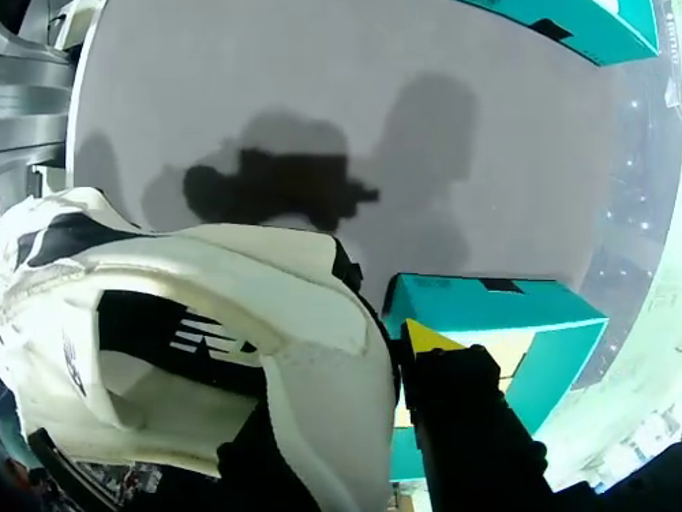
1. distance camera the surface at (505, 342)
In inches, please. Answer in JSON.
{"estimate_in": 17.3}
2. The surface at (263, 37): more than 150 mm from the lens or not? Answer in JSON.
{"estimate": true}
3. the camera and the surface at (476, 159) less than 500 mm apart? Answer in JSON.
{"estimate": true}
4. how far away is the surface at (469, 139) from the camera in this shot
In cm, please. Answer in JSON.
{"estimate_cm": 32.4}
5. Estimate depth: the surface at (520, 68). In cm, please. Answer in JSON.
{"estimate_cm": 27.9}
